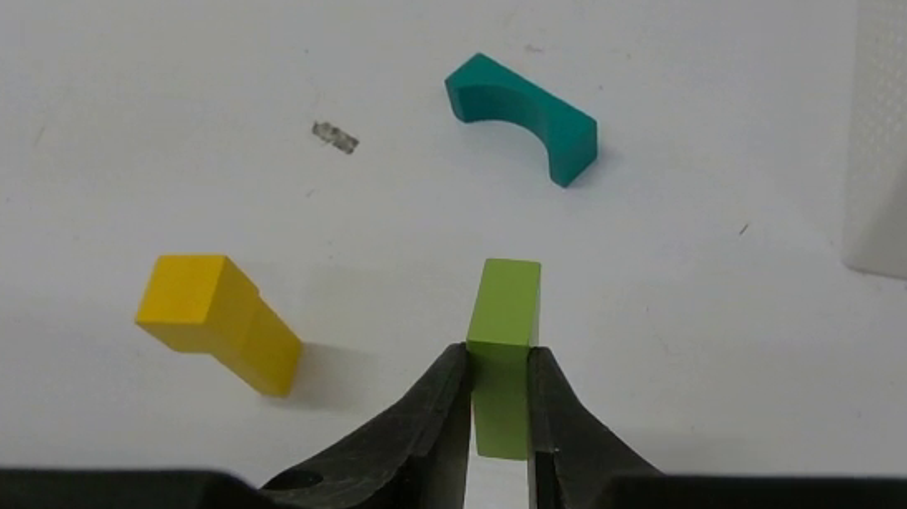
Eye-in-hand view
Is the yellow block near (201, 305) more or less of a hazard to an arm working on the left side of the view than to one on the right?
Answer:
More.
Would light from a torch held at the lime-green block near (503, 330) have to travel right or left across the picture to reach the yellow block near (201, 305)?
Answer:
Left.
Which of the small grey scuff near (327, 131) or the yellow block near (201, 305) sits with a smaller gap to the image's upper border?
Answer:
The small grey scuff.
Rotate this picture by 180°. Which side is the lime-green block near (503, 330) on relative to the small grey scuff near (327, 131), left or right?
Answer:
Left.
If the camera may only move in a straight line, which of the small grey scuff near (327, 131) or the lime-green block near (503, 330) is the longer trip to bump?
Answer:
The small grey scuff.
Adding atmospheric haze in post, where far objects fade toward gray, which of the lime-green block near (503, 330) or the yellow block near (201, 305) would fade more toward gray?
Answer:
The yellow block.
